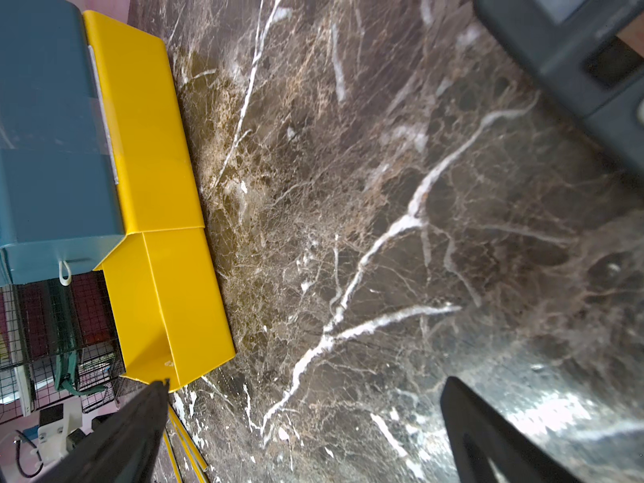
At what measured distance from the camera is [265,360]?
0.808 ft

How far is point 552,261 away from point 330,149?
4.84 inches

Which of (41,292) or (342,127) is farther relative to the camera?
(41,292)

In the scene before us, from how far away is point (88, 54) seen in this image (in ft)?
0.769

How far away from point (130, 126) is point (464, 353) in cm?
31.9

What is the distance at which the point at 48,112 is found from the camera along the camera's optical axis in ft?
0.664

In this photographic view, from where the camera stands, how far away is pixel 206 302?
26.1cm

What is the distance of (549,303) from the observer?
0.120m

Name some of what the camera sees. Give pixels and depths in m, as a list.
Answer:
- dark calculator [604, 83]: 0.086 m

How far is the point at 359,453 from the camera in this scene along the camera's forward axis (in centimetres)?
19.0

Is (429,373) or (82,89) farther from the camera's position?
(82,89)

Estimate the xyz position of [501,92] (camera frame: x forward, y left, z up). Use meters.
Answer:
(0.122, -0.075, 0.059)

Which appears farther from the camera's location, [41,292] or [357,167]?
[41,292]

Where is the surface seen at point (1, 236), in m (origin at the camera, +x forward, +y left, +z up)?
(0.166, 0.220, 0.003)

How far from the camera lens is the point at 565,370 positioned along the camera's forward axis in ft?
0.393

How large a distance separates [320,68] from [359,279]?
128 mm

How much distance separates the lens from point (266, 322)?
0.238 meters

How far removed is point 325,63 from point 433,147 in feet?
0.288
